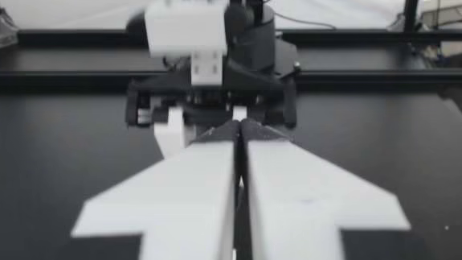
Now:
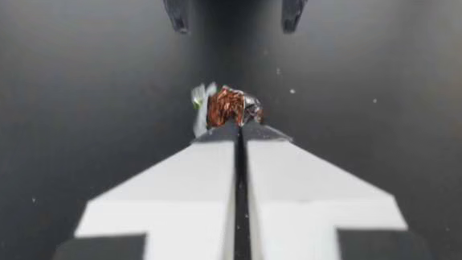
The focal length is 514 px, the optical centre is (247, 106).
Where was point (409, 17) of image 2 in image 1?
[377, 128]
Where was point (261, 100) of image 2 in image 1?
hidden
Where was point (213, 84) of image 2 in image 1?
hidden
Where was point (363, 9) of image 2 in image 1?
[342, 124]
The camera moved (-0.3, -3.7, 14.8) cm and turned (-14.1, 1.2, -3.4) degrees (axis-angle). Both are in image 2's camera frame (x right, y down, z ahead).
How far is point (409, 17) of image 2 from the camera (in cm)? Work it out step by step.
In image 1: (377, 128)
Lens distortion: small
With the camera's turn undone = (377, 128) rotated by (14.1, -1.2, 3.4) degrees = (370, 8)
Disparity in x = 370 - 409 = -39 px
Pixels from centre = 370 - 247 = 123 px
Depth = (focal length * move right - pixels from centre * move ahead) / disparity = (514 * (-0.3) - 123 * 14.8) / (-39) = (-154.2 - 1820.4) / (-39) = -1974.6 / (-39) = 50.6 cm
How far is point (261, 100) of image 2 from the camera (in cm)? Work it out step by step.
In image 1: hidden, so can't triangulate
Depth by eye: about 41.8 cm
